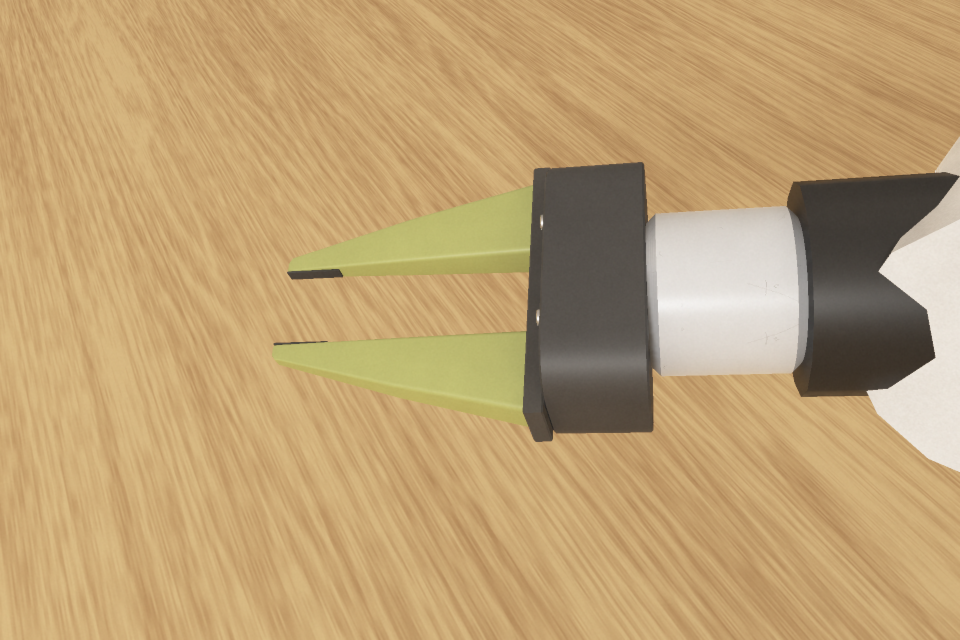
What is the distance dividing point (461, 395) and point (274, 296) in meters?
0.320

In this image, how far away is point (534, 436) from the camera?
0.282m

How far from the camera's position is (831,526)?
0.441 metres

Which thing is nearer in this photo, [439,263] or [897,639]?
[439,263]

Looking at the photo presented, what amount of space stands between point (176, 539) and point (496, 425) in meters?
0.169

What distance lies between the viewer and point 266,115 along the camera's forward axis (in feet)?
2.518

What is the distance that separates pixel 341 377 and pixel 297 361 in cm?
1.6

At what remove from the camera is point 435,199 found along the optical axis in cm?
66.8

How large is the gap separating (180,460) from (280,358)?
0.191 m

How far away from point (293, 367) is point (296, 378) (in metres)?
0.214

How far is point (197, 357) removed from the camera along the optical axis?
52.5cm

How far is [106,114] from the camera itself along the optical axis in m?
0.762

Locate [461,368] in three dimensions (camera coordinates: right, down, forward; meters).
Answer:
(-0.006, 0.015, 0.283)

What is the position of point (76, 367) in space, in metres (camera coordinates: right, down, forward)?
(-0.227, 0.027, 0.516)

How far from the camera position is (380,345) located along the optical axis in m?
0.295

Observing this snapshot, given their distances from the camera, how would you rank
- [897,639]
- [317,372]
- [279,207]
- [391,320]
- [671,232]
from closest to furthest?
[671,232]
[317,372]
[897,639]
[391,320]
[279,207]

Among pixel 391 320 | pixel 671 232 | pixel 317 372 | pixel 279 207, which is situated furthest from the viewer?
pixel 279 207

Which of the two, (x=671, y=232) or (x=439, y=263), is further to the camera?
(x=439, y=263)

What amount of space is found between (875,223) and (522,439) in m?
0.262

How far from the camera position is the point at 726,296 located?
260mm

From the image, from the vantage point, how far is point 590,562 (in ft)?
1.380

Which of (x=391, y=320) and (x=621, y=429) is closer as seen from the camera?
(x=621, y=429)

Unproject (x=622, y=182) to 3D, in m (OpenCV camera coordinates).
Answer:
(0.044, -0.042, 0.281)
